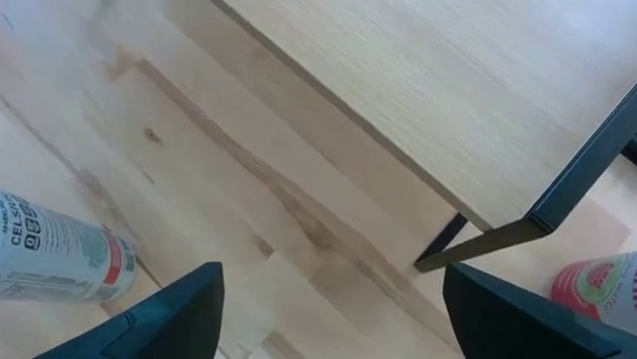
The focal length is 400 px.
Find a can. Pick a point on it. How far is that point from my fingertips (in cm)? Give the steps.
Where the fingertips would meet: pixel (345, 285), depth ~ 10.9 cm
Can: pixel (7, 250), depth ~ 18.7 cm
Forward = object depth - fingertip depth = 18.7 - 10.9 = 7.8 cm
Right of the fingertips ~ -15.3 cm
Down from the fingertips ~ -0.3 cm
Total distance = sqrt(forward**2 + right**2 + down**2) = sqrt(7.8**2 + (-15.3)**2 + (-0.3)**2) = 17.2 cm
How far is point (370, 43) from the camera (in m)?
0.208
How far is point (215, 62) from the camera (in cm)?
37.4
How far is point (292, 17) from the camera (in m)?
0.213
